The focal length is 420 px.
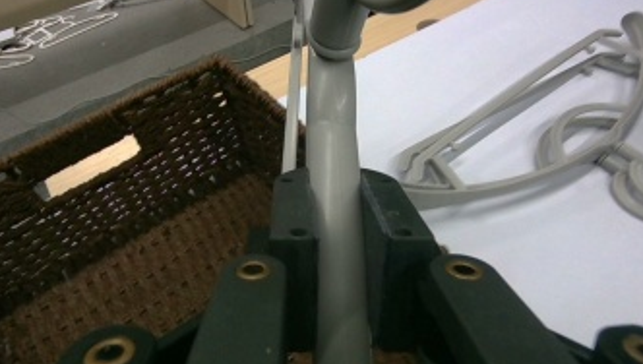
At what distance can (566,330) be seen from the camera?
31.5cm

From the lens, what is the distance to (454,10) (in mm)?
630

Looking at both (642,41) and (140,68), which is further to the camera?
(140,68)

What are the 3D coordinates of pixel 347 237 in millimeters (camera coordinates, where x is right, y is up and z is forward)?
(6, -13, 100)

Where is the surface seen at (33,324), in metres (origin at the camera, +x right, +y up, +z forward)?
(-0.220, -0.109, 0.309)

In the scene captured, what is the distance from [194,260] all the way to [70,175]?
6.64 inches

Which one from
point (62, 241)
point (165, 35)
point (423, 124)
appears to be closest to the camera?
point (62, 241)

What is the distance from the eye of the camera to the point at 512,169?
415 millimetres

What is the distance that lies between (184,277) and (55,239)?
0.353 feet

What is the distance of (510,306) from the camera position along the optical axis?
65mm

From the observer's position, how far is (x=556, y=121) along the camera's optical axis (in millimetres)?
438

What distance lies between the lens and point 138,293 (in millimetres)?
326

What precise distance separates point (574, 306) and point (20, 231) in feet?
1.373

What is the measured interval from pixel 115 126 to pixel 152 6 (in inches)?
77.91

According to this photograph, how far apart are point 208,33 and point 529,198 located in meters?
1.700

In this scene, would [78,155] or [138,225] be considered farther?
[138,225]

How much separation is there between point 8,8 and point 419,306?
164.0 centimetres

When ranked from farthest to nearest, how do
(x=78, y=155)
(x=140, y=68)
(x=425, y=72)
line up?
(x=140, y=68), (x=425, y=72), (x=78, y=155)

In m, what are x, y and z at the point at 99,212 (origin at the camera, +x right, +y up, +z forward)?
(-0.184, -0.025, 0.339)

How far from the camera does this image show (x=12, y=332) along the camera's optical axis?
12.02 inches

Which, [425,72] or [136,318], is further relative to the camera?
[425,72]

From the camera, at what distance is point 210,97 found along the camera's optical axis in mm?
351

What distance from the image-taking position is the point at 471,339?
0.059 meters
